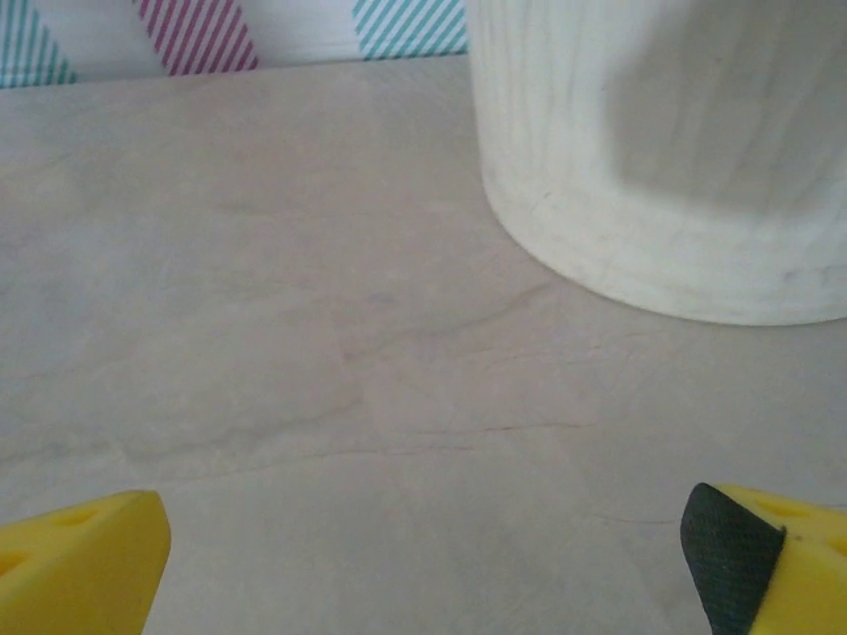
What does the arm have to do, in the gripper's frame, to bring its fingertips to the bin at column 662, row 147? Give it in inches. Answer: right 2.8, up 2.0, forward 3.7
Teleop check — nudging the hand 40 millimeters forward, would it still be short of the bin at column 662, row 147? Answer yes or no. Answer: Yes.
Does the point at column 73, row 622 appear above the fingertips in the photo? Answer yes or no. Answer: No.
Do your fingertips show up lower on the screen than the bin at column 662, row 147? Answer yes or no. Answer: Yes.
